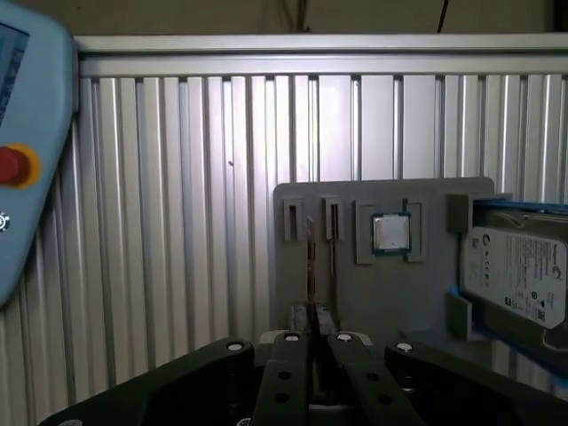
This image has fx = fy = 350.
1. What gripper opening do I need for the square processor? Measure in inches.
1.3 in
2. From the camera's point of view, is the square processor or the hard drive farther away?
the square processor
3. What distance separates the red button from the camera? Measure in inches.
10.5 in
